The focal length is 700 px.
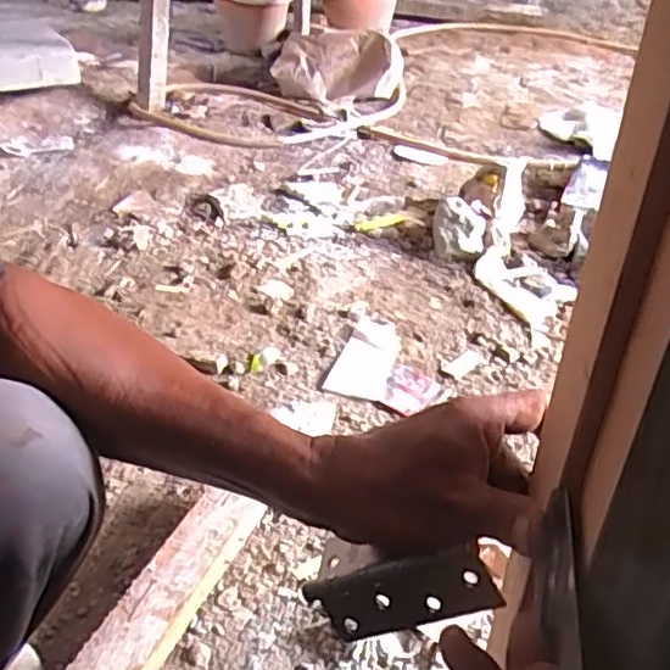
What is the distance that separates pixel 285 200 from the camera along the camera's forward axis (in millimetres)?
1482

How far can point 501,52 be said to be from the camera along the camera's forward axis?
257.0 centimetres

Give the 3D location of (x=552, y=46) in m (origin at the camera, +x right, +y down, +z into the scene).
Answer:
(0.792, -1.050, 2.549)

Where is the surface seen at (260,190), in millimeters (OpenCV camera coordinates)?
(-161, -311, 1507)

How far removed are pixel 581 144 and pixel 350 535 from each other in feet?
5.59

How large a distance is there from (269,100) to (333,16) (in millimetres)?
609

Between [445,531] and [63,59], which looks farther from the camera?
[63,59]

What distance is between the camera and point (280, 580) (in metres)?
0.73

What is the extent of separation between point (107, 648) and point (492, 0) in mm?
2680

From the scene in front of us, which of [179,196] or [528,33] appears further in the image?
[528,33]

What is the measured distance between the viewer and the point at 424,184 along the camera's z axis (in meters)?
1.63

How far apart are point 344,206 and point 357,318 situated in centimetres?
41.9

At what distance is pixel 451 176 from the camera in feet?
5.54

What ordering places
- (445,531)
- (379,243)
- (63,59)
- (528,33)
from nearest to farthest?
(445,531)
(379,243)
(63,59)
(528,33)

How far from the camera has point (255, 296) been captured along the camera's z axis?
3.888 feet

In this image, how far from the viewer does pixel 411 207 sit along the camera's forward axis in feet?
4.94

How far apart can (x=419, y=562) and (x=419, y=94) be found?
1984mm

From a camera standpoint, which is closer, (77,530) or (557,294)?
(77,530)

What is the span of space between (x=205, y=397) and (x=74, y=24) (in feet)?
7.60

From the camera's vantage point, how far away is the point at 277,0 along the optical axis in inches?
82.94

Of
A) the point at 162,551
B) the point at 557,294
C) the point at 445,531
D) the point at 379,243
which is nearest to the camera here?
the point at 445,531

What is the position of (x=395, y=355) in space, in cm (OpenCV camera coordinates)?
(9.5, 3.2, 109.7)

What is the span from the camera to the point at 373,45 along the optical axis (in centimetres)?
187.7
